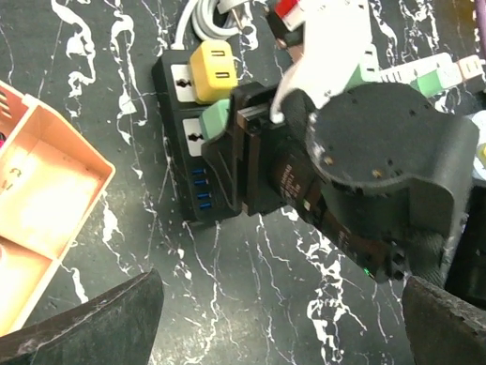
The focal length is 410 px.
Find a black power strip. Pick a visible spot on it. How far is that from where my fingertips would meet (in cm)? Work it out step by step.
Where the fingertips would meet: pixel (278, 277), depth ~ 14.9 cm
Black power strip: pixel (205, 210), depth ~ 36.7 cm
Forward = object depth - fingertip depth = 36.7 - 14.9 = 21.8 cm
Right of the fingertips ~ -6.9 cm
Down from the fingertips ~ -3.4 cm
Total distance = sqrt(forward**2 + right**2 + down**2) = sqrt(21.8**2 + (-6.9)**2 + (-3.4)**2) = 23.1 cm
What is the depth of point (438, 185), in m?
0.158
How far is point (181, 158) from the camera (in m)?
0.361
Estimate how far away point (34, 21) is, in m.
0.334
